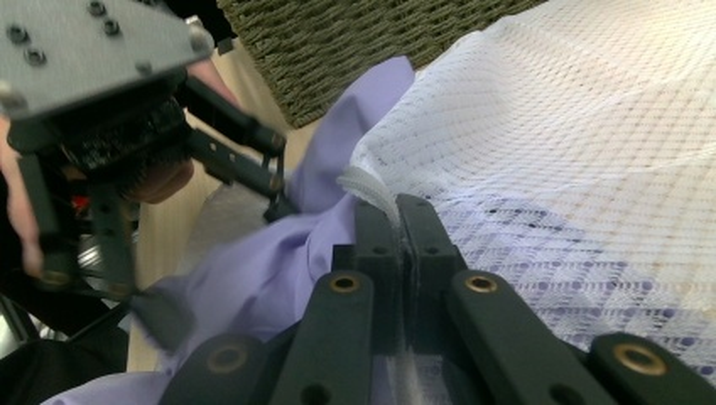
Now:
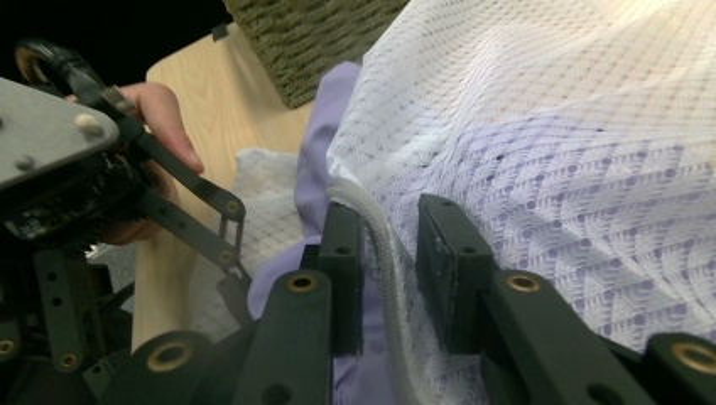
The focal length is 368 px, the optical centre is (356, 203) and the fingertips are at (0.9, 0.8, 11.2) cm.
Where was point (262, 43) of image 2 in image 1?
[267, 62]
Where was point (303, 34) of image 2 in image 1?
[308, 54]
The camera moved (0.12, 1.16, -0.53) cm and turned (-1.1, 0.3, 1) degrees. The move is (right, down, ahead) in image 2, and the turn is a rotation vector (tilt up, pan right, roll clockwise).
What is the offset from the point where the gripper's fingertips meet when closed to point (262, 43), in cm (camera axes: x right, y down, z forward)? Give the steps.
In image 1: (267, 62)
Lens distortion: small, but the point shifts too little to triangulate reliably
Depth by eye: about 26.4 cm
Right of the camera = (x - centre x) * depth / focal length = (262 - 356) * 26.4 / 368 = -6.7 cm
Down from the camera = (y - centre y) * depth / focal length = (43 - 203) * 26.4 / 368 = -11.5 cm
From the fingertips = (right, down, depth) - fingertips = (-6.7, -11.5, 26.4) - (0.9, 0.8, 11.2) = (-7.6, -12.3, 15.2) cm
If I closed now, would that point be between the fingertips? no
